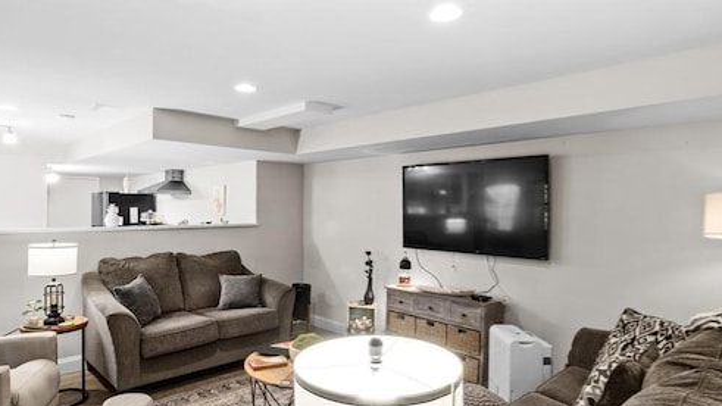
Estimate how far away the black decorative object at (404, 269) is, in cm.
464.1
